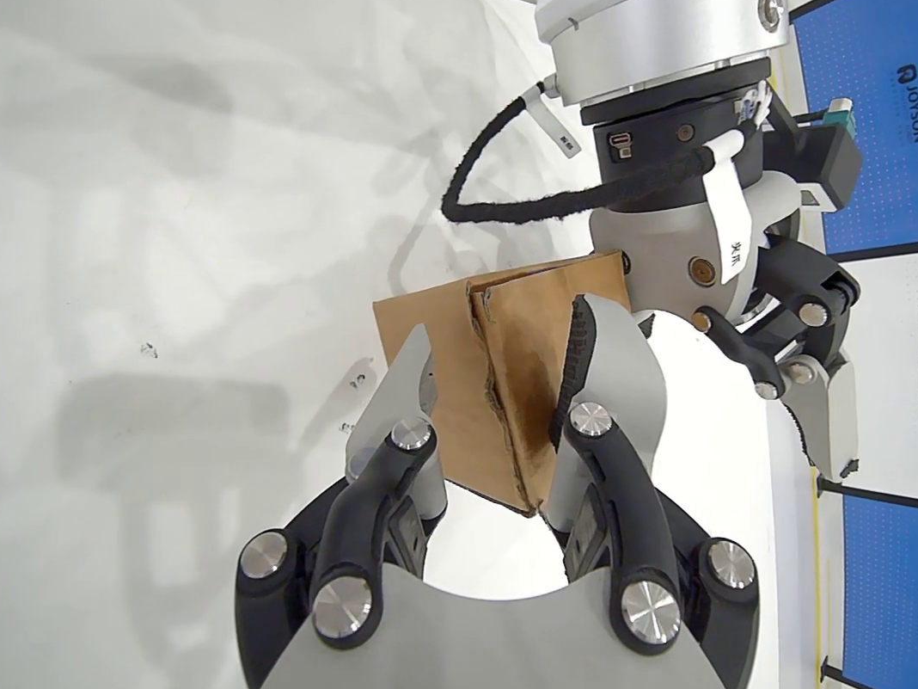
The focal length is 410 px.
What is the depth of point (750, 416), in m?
0.41
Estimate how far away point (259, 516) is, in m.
0.16
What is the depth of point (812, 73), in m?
2.24
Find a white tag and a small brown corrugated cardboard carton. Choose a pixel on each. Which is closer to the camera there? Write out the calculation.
White tag: pixel (532, 96), depth ≈ 18.6 cm
Small brown corrugated cardboard carton: pixel (498, 329), depth ≈ 12.6 cm
Compare the depths: 12.6 < 18.6
Answer: small brown corrugated cardboard carton
